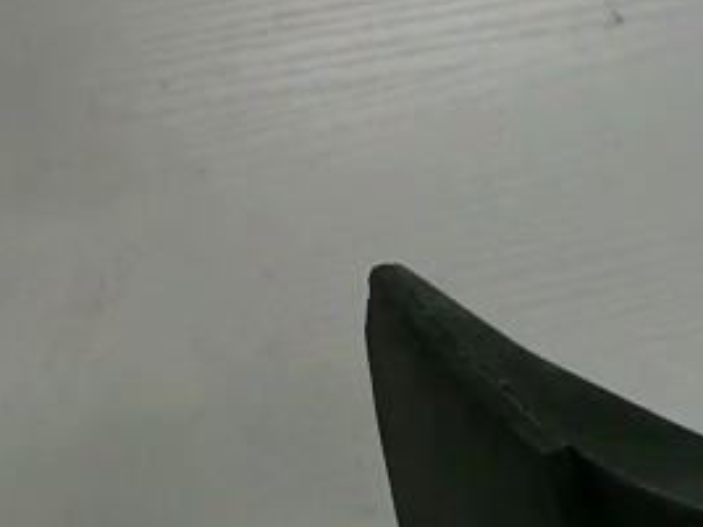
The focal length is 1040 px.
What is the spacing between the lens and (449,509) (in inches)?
4.44

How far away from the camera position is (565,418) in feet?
0.314

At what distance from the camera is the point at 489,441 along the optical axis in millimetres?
98

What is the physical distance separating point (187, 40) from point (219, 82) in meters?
0.016

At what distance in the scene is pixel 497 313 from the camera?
32.1cm

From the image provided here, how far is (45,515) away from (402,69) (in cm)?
17.4

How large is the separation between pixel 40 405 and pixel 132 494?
3.9cm

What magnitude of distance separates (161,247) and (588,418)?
231 millimetres

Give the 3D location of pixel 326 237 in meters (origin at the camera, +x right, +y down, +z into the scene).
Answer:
(-0.008, -0.008, 0.316)

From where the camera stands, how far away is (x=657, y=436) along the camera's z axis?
3.68 inches

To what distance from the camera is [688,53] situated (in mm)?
322

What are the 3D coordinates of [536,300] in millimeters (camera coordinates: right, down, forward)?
(53, 10, 322)

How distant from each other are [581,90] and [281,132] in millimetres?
89

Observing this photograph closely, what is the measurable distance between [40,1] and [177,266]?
0.304ft

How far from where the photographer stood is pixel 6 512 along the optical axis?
31.3cm

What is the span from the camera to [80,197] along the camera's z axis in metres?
0.310

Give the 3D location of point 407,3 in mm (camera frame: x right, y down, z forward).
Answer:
(17, -79, 315)

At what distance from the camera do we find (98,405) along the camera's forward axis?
0.314 meters
